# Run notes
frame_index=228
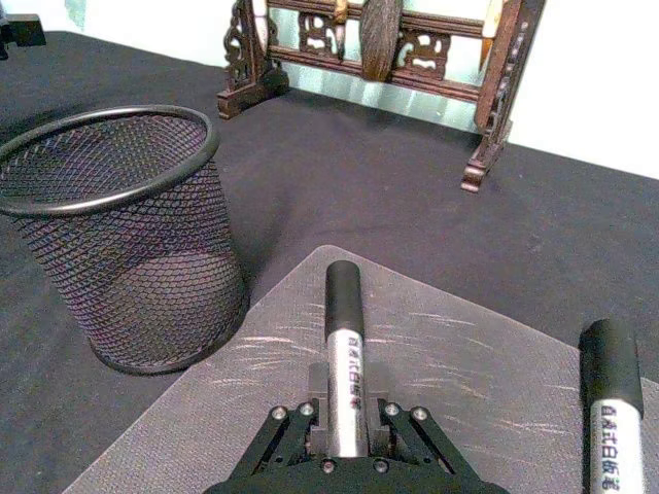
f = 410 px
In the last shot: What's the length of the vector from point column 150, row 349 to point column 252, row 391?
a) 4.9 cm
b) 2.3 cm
a) 4.9 cm
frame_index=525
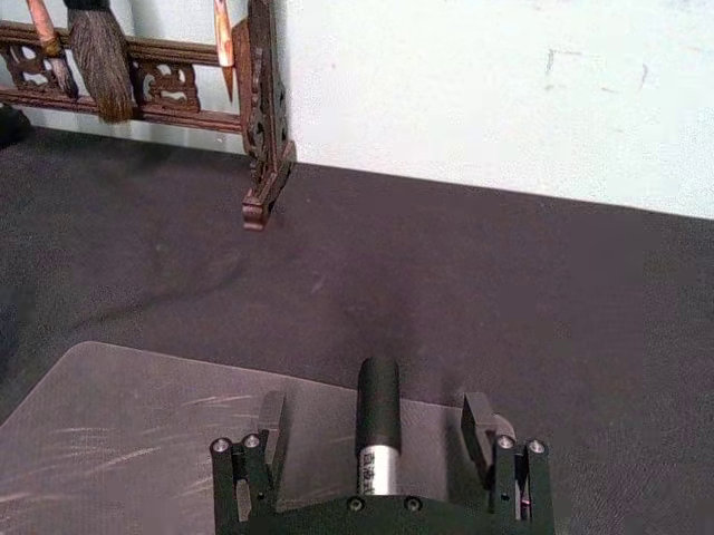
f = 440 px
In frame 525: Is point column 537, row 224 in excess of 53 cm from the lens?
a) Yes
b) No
b) No
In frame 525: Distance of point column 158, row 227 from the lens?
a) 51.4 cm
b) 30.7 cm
b) 30.7 cm
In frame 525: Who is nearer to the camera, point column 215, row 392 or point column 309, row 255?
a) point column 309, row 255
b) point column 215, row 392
b) point column 215, row 392
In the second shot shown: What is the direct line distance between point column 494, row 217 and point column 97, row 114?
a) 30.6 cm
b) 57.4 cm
a) 30.6 cm
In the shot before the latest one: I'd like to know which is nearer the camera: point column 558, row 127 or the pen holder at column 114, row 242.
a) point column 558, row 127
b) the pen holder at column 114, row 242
b) the pen holder at column 114, row 242
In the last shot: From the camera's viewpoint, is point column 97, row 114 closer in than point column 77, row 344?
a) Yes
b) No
b) No
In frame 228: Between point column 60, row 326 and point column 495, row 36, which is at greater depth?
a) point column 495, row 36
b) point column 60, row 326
a) point column 495, row 36
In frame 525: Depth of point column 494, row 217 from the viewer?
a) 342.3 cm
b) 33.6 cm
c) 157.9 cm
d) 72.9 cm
b) 33.6 cm
